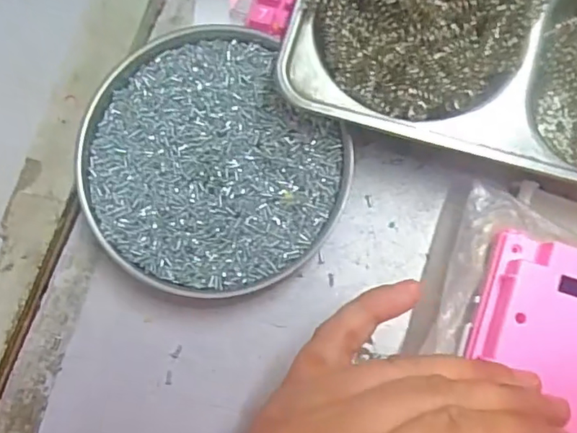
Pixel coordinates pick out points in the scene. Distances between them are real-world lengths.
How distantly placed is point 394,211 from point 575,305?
0.095m

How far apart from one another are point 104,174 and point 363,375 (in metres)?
0.167

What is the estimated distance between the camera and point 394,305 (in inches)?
8.15

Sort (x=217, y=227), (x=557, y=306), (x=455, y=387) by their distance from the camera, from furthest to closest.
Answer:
(x=217, y=227) → (x=557, y=306) → (x=455, y=387)

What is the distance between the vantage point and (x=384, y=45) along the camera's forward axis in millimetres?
263

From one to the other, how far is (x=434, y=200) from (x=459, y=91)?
0.200 feet

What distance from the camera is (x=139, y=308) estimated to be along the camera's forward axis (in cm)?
28.6

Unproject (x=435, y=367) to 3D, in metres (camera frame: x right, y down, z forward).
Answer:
(0.049, 0.051, 0.190)

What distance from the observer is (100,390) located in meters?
0.281

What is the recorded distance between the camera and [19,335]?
0.280 meters

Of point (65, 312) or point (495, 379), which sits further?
point (65, 312)

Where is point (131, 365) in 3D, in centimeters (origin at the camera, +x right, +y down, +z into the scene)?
(-8.2, 7.7, 28.2)

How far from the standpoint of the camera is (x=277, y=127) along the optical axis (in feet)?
0.930

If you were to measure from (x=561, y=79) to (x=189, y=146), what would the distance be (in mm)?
191

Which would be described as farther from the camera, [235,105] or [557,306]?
[235,105]

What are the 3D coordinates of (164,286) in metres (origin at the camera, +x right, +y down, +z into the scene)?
(-0.061, 0.035, 0.271)

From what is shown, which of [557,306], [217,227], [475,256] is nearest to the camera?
[557,306]

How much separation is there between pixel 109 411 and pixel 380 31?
23.2 centimetres

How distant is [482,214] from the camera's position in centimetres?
25.9

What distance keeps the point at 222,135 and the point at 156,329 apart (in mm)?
107

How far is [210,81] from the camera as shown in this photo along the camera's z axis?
28.8 centimetres

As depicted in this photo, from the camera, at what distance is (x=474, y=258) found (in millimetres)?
254

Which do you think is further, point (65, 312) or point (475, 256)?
point (65, 312)
